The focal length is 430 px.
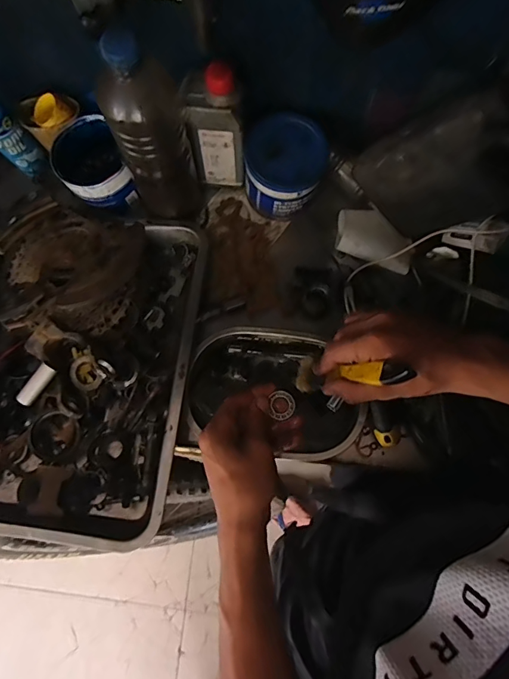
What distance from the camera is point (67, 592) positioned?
1.271 metres

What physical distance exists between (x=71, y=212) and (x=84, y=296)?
0.132 meters

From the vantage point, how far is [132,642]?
122.5 centimetres

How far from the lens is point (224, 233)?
59.7cm

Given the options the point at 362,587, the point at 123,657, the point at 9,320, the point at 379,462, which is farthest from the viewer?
the point at 123,657

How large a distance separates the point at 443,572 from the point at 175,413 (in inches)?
11.56

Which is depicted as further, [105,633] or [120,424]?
[105,633]

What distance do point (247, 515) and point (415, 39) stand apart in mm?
492

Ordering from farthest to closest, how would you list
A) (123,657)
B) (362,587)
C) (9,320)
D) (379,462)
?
1. (123,657)
2. (379,462)
3. (9,320)
4. (362,587)

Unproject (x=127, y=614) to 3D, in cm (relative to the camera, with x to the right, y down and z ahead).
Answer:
(-36.7, 79.8, 124.6)

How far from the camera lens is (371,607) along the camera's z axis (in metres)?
0.350

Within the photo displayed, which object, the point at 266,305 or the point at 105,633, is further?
the point at 105,633

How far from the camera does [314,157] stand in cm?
52.1

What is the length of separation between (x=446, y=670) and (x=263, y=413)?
0.244 m

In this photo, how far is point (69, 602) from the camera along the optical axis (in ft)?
4.168

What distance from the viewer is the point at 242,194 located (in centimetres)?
61.4

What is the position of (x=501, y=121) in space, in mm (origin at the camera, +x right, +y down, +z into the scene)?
(233, -206, 405)

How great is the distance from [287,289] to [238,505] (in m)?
0.302

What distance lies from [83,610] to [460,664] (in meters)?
1.347

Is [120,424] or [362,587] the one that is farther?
[120,424]

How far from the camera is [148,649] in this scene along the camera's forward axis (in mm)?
1236

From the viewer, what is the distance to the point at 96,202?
565mm

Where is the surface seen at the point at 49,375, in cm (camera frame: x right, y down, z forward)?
(-24.4, 4.3, 51.2)
